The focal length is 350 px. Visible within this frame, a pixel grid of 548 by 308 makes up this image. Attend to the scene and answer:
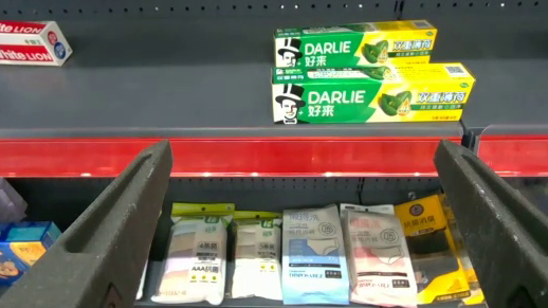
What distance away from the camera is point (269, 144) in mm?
326

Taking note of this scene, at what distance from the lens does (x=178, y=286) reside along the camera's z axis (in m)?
0.646

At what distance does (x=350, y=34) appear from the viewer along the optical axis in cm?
38.6

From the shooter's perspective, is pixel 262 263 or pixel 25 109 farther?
pixel 262 263

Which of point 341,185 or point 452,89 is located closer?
point 452,89

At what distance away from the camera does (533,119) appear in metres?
0.330

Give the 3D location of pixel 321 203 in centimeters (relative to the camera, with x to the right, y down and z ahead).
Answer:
(10.7, 11.5, 79.1)

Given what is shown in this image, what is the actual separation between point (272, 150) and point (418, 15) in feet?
1.259

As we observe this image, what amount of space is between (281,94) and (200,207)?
0.535 m

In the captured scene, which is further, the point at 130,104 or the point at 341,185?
the point at 341,185

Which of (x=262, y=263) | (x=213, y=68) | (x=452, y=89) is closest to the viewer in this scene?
(x=452, y=89)

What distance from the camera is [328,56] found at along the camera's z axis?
0.398 metres

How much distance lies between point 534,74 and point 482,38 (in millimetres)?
104

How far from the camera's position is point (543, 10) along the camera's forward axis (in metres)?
0.536

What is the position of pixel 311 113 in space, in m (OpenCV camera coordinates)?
(0.035, -0.037, 0.327)

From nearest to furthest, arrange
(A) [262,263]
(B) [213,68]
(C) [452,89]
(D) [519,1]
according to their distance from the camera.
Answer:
(C) [452,89] < (B) [213,68] < (D) [519,1] < (A) [262,263]

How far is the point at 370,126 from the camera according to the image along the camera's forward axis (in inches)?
13.03

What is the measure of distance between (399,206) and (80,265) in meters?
0.772

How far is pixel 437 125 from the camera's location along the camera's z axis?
1.091 ft

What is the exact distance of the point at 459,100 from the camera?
12.81 inches

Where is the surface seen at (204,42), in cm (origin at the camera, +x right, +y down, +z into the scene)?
(-9.7, -15.6, 49.3)

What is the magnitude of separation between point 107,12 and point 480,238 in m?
0.622

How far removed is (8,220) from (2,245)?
203mm
